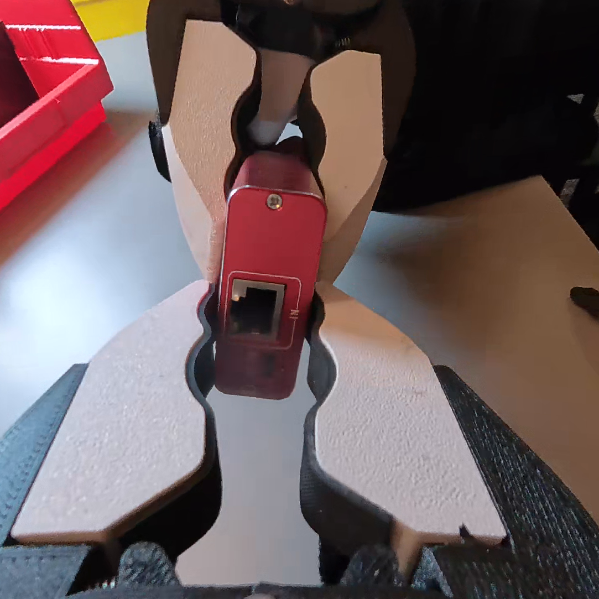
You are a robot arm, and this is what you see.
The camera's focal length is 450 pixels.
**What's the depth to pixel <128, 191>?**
Approx. 35.2 cm

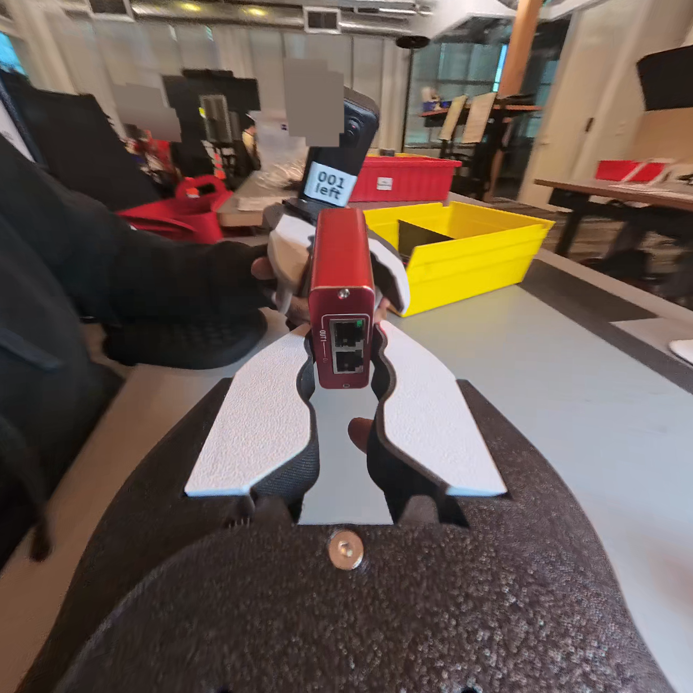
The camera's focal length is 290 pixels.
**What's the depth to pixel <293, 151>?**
Approx. 129.3 cm

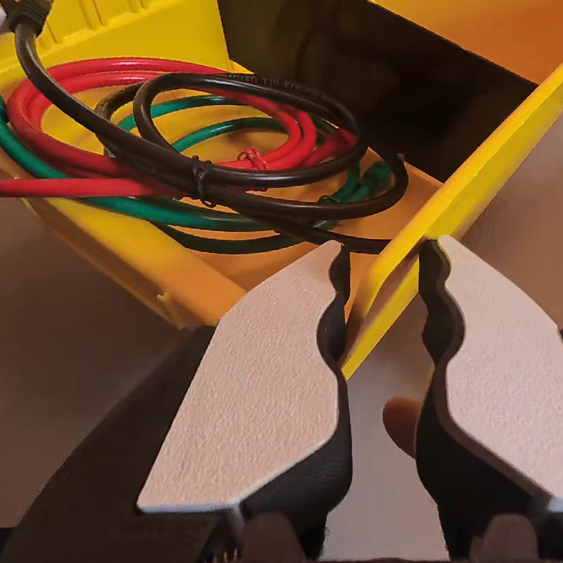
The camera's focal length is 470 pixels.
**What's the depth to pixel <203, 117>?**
Approx. 27.6 cm

